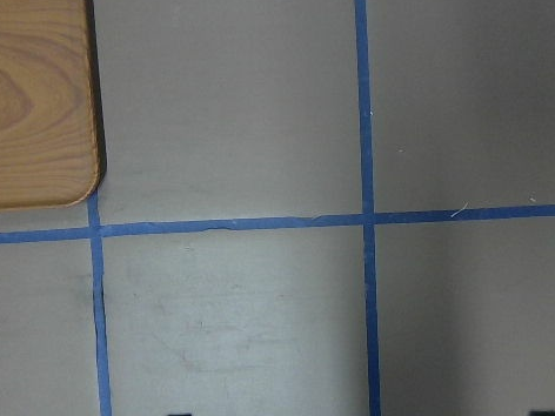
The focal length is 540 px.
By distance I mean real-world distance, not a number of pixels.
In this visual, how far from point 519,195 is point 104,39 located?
0.387m

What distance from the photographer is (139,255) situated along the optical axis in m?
0.491

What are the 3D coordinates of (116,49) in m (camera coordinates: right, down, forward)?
(-0.139, -0.137, 0.489)

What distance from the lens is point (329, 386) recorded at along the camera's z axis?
0.480 meters

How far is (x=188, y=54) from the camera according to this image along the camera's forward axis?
484 mm

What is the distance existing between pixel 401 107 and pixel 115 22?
0.849ft

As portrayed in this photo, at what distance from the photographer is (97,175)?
48.4 centimetres

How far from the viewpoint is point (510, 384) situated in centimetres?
46.7

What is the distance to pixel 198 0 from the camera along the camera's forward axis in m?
0.483

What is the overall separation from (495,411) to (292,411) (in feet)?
0.599

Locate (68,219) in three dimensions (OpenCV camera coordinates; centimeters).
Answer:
(-18.4, 1.0, 49.5)

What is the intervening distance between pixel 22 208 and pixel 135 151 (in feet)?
0.365

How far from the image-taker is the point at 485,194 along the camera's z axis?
1.530 feet

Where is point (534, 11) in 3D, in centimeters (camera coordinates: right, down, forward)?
(22.1, -17.0, 46.0)

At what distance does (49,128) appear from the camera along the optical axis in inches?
19.37

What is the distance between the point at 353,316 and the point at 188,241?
0.527 ft

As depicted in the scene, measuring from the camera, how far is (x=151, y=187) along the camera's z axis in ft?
1.605

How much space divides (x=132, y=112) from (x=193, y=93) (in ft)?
0.184
